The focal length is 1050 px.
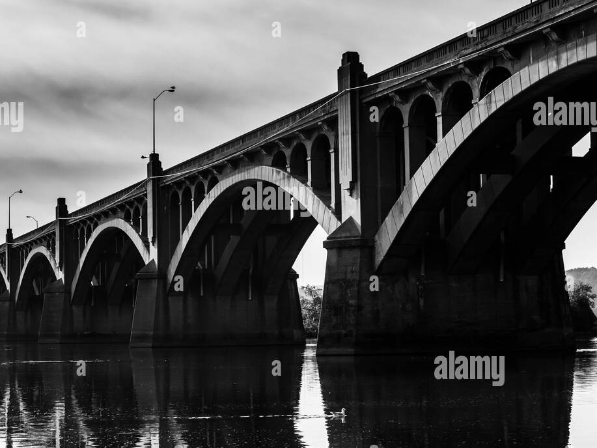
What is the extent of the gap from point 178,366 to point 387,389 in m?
16.5

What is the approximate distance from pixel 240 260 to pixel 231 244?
4.90 ft

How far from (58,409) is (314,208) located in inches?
968

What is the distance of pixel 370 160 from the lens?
4020 centimetres

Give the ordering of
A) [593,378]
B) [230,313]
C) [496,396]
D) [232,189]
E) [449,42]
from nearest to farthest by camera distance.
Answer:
[496,396] < [593,378] < [449,42] < [232,189] < [230,313]

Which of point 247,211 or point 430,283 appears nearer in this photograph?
point 430,283

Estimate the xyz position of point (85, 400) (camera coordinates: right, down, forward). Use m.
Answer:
(-4.55, 3.76, 22.38)

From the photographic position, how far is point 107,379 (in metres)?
30.4

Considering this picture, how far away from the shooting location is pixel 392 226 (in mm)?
38076

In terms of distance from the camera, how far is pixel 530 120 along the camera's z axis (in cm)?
3594

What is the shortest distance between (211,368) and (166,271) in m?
28.7

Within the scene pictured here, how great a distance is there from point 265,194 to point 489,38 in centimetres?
2537

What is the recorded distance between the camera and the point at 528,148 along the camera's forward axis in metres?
34.4

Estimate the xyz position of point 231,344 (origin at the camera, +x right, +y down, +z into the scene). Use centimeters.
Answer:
(-406, 728, 6364)

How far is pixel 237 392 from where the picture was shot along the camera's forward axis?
2427cm

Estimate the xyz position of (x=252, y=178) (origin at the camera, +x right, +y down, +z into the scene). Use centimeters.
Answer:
(-224, -220, 5104)

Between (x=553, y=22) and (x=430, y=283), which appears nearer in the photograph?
(x=553, y=22)

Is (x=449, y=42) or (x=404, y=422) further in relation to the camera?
(x=449, y=42)

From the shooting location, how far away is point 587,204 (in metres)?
38.2

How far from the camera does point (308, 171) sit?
4594 cm

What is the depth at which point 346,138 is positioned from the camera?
133 feet

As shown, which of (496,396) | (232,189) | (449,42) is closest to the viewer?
(496,396)

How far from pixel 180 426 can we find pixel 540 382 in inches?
451
